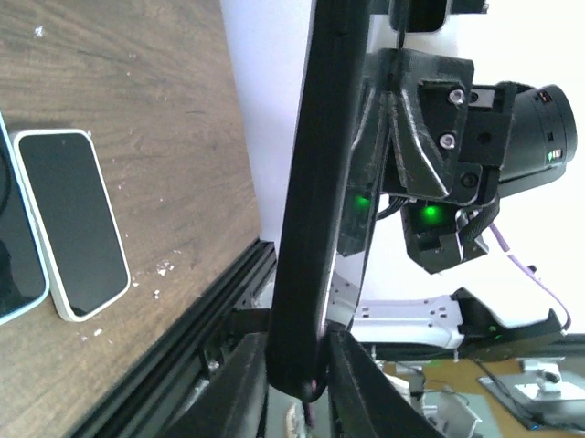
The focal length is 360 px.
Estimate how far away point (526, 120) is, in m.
0.215
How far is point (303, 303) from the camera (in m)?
0.084
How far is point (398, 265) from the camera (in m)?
0.820
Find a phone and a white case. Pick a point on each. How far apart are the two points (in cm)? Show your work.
Phone: at (64, 184), depth ≈ 28.3 cm
White case: at (66, 312), depth ≈ 27.5 cm
Gap in the image plane ≈ 10.0 cm
Depth gap = 28.3 - 27.5 = 0.8 cm
Total distance = sqrt(gap in the image plane^2 + depth gap^2) = sqrt(10.0^2 + 0.8^2) = 10.0 cm
